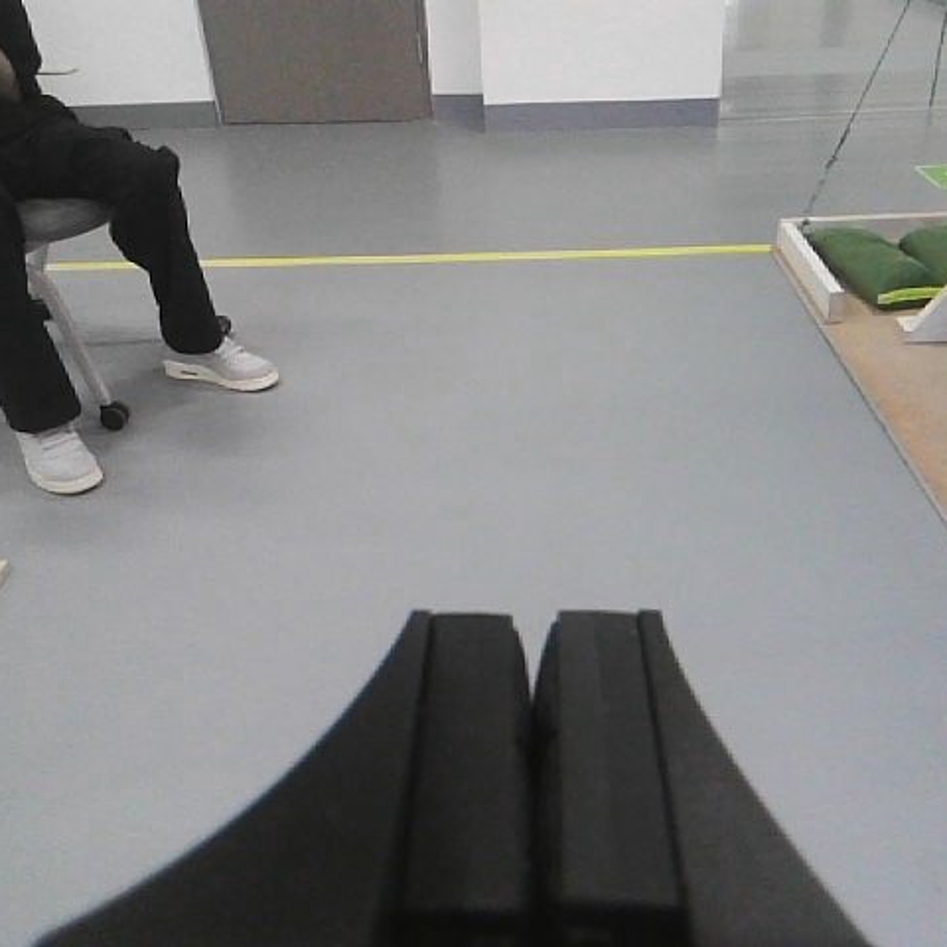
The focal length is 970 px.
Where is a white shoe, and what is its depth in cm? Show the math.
Location: (60, 462)
Edge pixels: (51, 428), (72, 494)
Size in pixels = √((72 − 51)² + (494 − 428)²) = 69 px
Actual size ≈ 12.9 cm
Depth = focal length × actual size ÷ size in pixels = 970 × 12.9 ÷ 69 = 181.3 cm
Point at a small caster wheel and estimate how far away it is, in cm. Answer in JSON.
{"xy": [113, 415], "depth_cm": 196.9}
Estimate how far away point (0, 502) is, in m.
1.780
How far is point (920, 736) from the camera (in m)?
1.239
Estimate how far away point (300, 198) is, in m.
3.312
